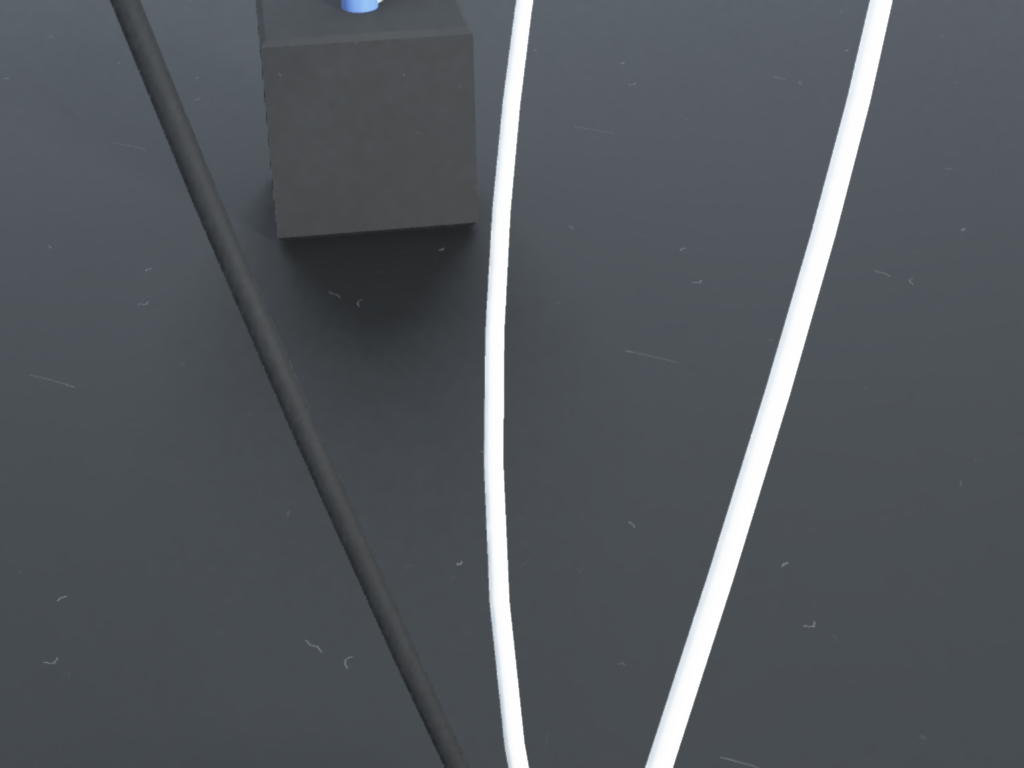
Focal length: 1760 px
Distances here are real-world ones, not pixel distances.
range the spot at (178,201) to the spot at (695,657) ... 0.40 m.
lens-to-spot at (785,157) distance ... 0.66 m.
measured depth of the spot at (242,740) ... 0.39 m.
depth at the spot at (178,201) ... 0.64 m.
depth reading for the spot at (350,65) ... 0.58 m.
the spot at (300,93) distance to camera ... 0.58 m.
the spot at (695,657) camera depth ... 0.29 m.
